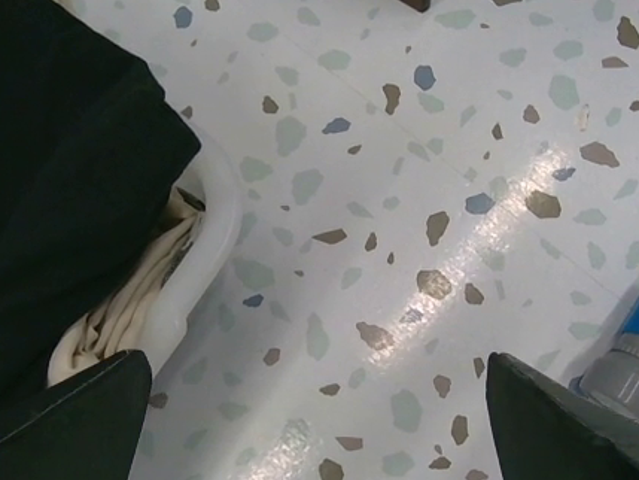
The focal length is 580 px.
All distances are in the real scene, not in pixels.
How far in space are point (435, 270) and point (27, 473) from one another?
0.780ft

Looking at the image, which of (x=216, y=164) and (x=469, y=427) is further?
(x=469, y=427)

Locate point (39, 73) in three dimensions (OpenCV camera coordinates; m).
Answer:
(-0.095, -0.056, 0.204)

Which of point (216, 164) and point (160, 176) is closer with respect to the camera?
point (160, 176)

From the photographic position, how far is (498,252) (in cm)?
29.8

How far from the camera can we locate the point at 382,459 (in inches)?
11.06

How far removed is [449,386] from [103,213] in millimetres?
185

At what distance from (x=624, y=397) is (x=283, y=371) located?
0.163 m

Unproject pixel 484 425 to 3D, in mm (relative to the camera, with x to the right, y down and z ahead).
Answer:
(81, 91, 277)

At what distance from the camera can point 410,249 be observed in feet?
1.008

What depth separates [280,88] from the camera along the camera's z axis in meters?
0.348

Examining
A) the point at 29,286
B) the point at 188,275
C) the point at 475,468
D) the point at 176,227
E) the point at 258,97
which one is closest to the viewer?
the point at 29,286

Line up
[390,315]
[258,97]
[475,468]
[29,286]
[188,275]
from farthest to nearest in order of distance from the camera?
[258,97] > [390,315] > [475,468] > [188,275] > [29,286]

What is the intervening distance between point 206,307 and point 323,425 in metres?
0.090

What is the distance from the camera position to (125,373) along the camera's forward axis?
0.435ft

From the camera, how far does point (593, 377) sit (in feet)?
0.839

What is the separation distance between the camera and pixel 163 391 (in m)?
0.311

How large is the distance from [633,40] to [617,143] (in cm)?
6.2

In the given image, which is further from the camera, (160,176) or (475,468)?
(475,468)

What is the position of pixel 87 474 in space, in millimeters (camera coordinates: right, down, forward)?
(-45, 45, 111)

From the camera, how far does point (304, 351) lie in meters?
0.303

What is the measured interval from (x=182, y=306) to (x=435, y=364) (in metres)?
0.139

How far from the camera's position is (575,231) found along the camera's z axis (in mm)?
294
